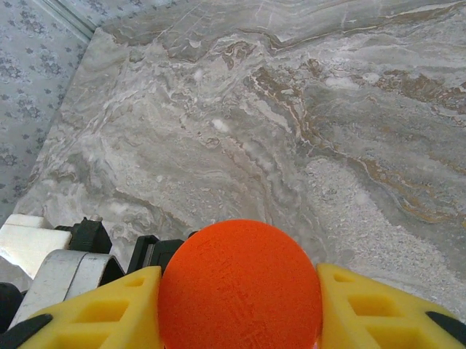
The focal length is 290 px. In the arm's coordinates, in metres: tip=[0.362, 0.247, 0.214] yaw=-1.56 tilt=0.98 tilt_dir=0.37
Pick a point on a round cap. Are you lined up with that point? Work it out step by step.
Round cap: at (240, 280)
Going straight down, the gripper lands at: (237, 282)
Offset right in the image: about 0.008 m
Offset up in the image: about -0.001 m
Image right, in the arm's axes = (cos(yaw), sin(yaw)) = (cos(-1.56), sin(-1.56)) = (0.011, -1.000)
Image up, in the arm's axes = (-sin(yaw), cos(yaw)) = (1.000, 0.011)
Move = offset right * image right + offset up * image up = 0.008 * (0.011, -1.000) + (-0.001) * (1.000, 0.011) = (-0.001, -0.008) m
Target = tip + move = (0.362, 0.247) + (-0.001, -0.008) = (0.361, 0.239) m
Distance to move = sqrt((-0.001)^2 + (-0.008)^2) = 0.008 m
Lined up (within 0.02 m)? 0.008 < 0.02, so yes
